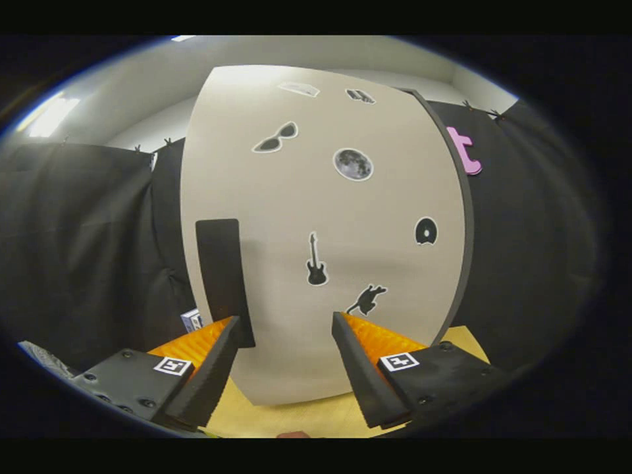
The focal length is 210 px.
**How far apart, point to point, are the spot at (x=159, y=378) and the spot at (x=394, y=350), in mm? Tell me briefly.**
112 mm

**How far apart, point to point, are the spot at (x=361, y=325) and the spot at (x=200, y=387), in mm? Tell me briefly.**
105 mm

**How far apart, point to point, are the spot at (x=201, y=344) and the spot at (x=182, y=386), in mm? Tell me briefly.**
43 mm

